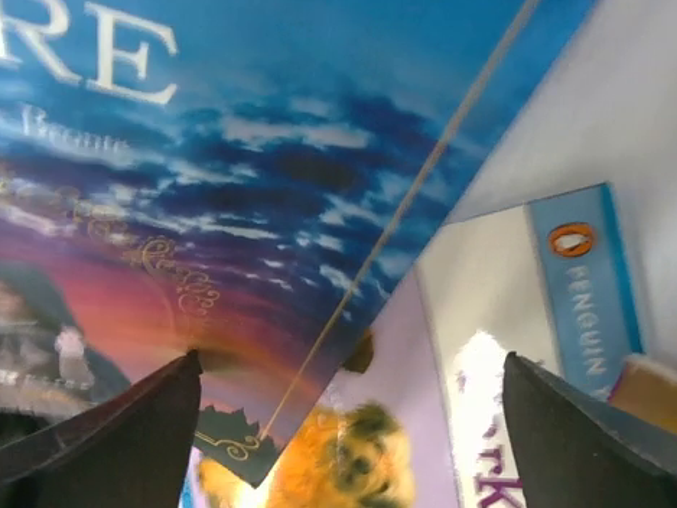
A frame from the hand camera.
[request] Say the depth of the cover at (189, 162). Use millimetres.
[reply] 101 mm
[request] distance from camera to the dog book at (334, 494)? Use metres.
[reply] 0.218 m
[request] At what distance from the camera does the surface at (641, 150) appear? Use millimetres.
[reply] 149 mm
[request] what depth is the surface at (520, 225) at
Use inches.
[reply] 6.7 in
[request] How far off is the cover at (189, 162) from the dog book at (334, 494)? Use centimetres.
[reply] 16.3 cm
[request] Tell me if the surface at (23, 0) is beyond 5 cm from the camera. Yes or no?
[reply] Yes
